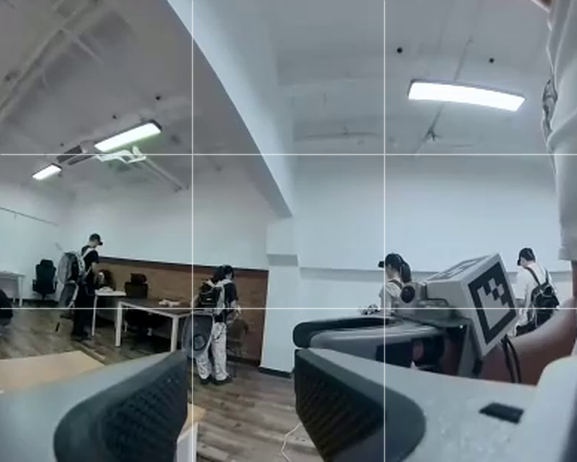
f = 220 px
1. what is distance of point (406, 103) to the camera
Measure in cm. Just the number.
234
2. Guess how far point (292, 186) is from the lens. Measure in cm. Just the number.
295
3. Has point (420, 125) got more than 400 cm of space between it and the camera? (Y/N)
N
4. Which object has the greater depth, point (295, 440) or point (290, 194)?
point (290, 194)
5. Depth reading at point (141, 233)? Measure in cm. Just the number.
362
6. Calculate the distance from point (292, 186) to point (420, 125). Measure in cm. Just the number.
183
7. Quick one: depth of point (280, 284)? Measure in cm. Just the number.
294
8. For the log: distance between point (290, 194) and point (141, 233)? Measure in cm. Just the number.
290
